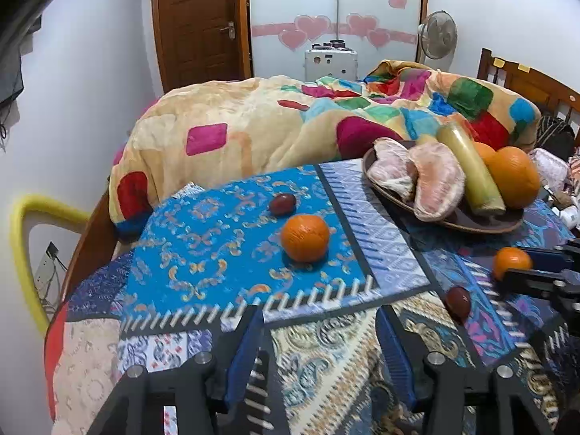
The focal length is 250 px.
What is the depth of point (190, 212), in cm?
23.2
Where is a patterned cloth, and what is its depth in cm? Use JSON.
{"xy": [328, 390], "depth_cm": 12.1}
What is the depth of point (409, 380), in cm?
6.6
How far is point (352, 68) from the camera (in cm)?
134.0
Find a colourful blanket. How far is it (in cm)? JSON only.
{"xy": [260, 122], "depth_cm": 45.3}
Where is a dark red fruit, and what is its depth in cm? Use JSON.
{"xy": [282, 203], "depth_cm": 22.0}
